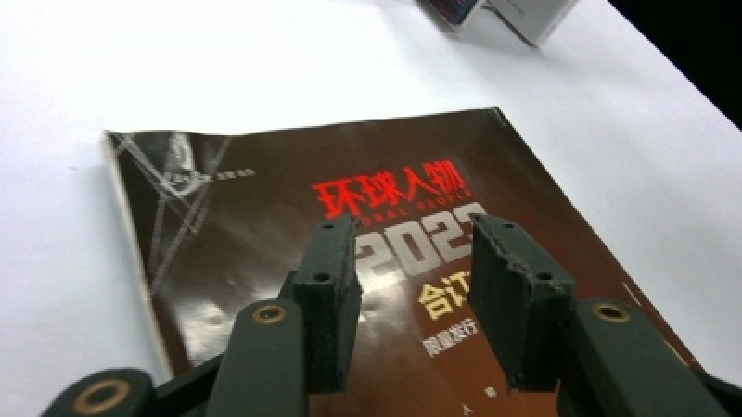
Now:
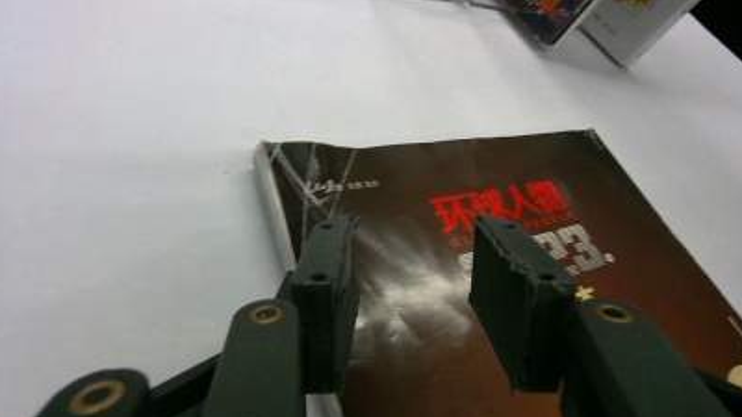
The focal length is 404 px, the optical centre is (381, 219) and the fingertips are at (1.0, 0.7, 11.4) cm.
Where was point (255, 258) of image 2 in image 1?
[101, 259]
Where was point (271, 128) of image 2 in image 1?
[126, 117]
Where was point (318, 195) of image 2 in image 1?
[179, 187]
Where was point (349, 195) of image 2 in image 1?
[219, 186]
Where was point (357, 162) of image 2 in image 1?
[229, 150]
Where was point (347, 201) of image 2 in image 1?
[216, 192]
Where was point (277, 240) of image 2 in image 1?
[122, 237]
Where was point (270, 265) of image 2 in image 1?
[119, 264]
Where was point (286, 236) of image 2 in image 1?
[130, 232]
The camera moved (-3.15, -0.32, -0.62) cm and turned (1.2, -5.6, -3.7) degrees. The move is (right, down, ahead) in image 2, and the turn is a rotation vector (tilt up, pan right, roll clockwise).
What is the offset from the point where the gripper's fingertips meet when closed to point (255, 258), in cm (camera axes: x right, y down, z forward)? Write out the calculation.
In image 1: (101, 259)
Lens distortion: small
Corrected for the turn = (101, 259) rotated by (-1.2, 5.6, 3.7) degrees = (153, 249)
Disparity in x = 153 − 255 = -102 px
Pixels from centre = 153 − 381 = -228 px
Depth = (focal length × move right − pixels from centre × move ahead) / disparity = (404 × (-3.15) − (-228) × (-0.62)) / (-102) = (-1272.6 − 141.36) / (-102) = -1413.96 / (-102) = 13.9 cm
Right of the camera = (x − centre x) × depth / focal length = (255 − 381) × 13.9 / 404 = -4.3 cm
Down from the camera = (y − centre y) × depth / focal length = (258 − 219) × 13.9 / 404 = 1.3 cm
Offset = (right, down, depth) − fingertips = (-4.3, 1.3, 13.9) − (1.0, 0.7, 11.4) = (-5.3, 0.6, 2.5) cm
Would closing now pinch that exact spot? no
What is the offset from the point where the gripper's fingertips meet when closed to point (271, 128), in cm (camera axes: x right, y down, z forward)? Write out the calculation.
In image 1: (126, 117)
Lens distortion: small
Corrected for the turn = (126, 117) rotated by (-1.2, 5.6, 3.7) degrees = (186, 117)
Disparity in x = 186 − 271 = -85 px
Pixels from centre = 186 − 381 = -195 px
Depth = (focal length × move right − pixels from centre × move ahead) / disparity = (404 × (-3.15) − (-195) × (-0.62)) / (-85) = (-1272.6 − 120.9) / (-85) = -1393.5 / (-85) = 16.4 cm
Right of the camera = (x − centre x) × depth / focal length = (271 − 381) × 16.4 / 404 = -4.5 cm
Down from the camera = (y − centre y) × depth / focal length = (128 − 219) × 16.4 / 404 = -3.7 cm
Offset = (right, down, depth) − fingertips = (-4.5, -3.7, 16.4) − (1.0, 0.7, 11.4) = (-5.5, -4.4, 5.0) cm
Would closing now pinch that exact spot? no
